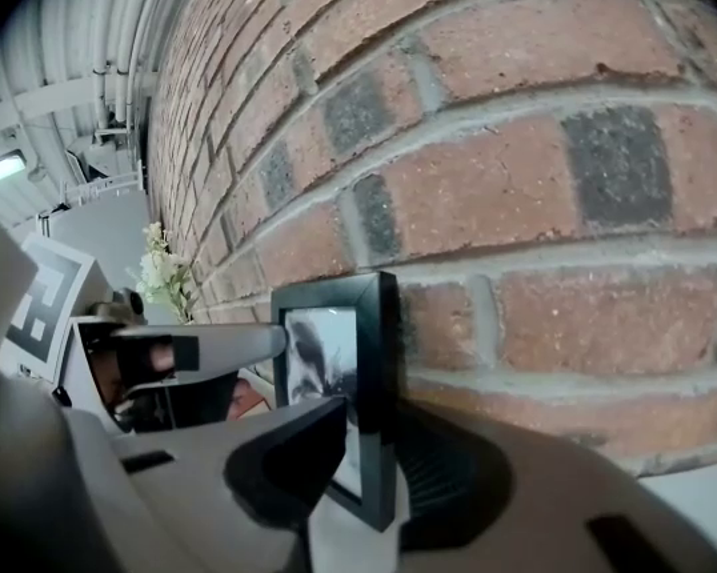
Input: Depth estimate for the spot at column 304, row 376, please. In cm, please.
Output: Maybe 13 cm.
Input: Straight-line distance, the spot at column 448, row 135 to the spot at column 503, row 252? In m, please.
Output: Just about 0.05 m.
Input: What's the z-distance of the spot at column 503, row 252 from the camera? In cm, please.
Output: Looks like 7 cm.
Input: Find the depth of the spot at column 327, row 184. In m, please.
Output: Close to 0.11 m.
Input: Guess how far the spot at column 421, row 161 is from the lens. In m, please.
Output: Around 0.07 m.
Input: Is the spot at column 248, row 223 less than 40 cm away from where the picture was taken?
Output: Yes.
